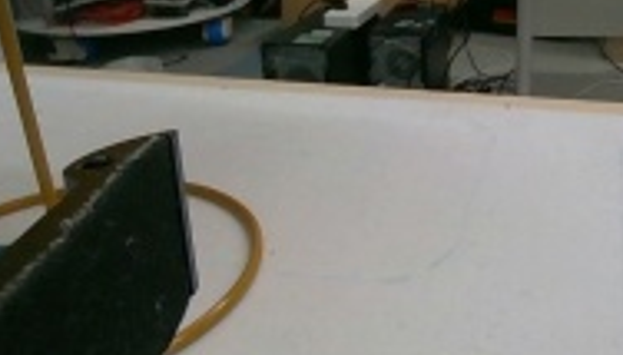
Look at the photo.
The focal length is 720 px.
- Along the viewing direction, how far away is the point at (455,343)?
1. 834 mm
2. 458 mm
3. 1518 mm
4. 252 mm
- 4
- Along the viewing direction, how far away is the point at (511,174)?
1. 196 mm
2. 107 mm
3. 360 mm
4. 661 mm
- 3
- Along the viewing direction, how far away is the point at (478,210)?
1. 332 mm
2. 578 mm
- 1
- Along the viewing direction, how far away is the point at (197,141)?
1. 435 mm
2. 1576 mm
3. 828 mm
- 1
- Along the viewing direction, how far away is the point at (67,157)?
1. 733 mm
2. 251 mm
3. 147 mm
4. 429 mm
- 4
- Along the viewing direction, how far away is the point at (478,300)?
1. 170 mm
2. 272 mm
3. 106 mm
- 2
